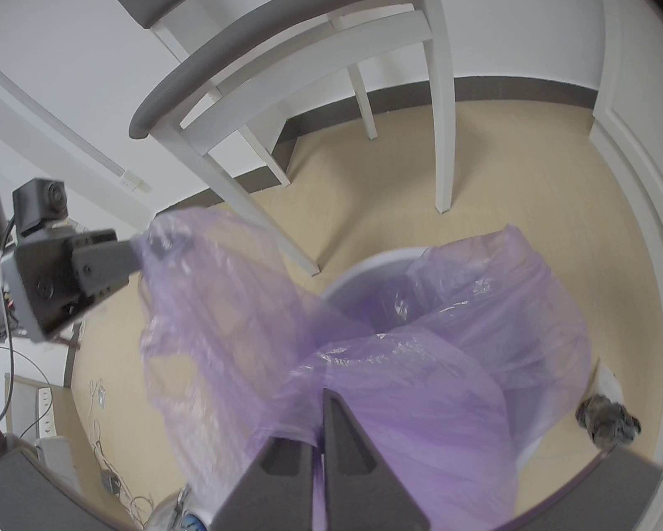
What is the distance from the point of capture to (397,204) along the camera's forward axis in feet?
1.668

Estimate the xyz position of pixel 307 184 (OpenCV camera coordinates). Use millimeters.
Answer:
(-74, -258, 665)

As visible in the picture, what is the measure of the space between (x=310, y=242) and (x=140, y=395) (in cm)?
88.5

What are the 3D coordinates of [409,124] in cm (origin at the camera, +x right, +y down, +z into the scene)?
(26.1, -46.0, 62.1)

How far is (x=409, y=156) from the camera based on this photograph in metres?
0.562

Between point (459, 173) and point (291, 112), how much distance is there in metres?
0.637

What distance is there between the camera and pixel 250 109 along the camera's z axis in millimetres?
195

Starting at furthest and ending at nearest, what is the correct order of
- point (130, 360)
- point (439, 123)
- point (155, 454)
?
point (130, 360)
point (155, 454)
point (439, 123)

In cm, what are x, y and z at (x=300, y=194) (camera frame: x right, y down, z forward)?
(-9.5, -22.4, 65.7)

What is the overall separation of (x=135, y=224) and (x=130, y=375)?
0.749 metres

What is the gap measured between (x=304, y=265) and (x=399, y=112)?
2.159ft

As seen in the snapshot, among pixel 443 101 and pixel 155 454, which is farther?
pixel 155 454

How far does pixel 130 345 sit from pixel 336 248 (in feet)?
3.423

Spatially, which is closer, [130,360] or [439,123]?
[439,123]

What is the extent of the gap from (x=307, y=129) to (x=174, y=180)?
587 millimetres

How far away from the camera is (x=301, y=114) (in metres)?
0.731

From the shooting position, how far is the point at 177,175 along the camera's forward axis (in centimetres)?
70.9

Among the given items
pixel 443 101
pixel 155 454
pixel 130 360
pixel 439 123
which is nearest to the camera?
pixel 443 101

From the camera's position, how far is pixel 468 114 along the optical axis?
555 millimetres

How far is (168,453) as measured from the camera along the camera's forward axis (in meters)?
0.420

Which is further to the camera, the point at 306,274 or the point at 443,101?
the point at 306,274

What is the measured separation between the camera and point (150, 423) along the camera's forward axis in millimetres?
490

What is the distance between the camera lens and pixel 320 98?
0.671 m
